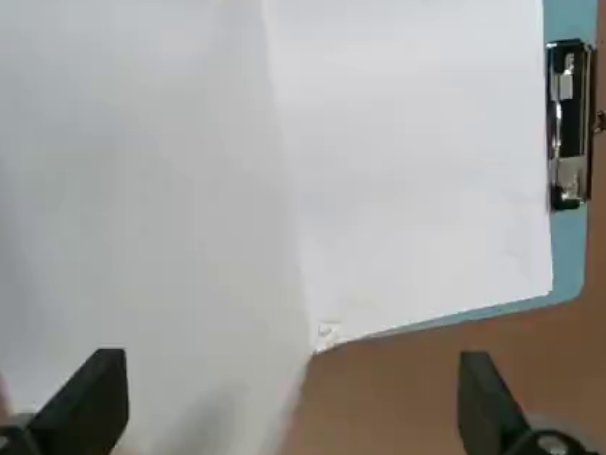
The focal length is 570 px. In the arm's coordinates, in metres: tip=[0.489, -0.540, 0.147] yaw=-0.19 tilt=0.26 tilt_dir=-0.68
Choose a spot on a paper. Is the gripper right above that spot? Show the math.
Paper: at (406, 41)
Where the gripper would land: (253, 217)
Gap right in the image ≈ 0.084 m
Gap up in the image ≈ 0.082 m
Image right, in the arm's axes = (cos(yaw), sin(yaw)) = (cos(-0.19), sin(-0.19)) = (0.982, -0.189)
Image up, in the arm's axes = (-sin(yaw), cos(yaw)) = (0.189, 0.982)
Move = gap right × image right + gap up × image up = 0.084 × (0.982, -0.189) + 0.082 × (0.189, 0.982) = (0.098, 0.065) m
Target = tip + move = (0.489, -0.540) + (0.098, 0.065) = (0.587, -0.475) m
Distance to move = √(0.098² + 0.065²) = 0.118 m
Lined up (within 0.02 m)? 0.118 ≥ 0.02, so no
